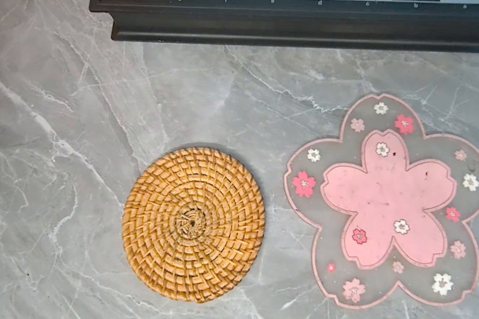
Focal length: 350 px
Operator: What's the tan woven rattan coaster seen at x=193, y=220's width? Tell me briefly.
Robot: Around 10.5 centimetres across.
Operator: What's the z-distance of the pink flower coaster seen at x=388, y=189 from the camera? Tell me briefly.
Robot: 26.7 centimetres from the camera.
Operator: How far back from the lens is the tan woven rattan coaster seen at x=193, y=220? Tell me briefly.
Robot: 26.3 centimetres.
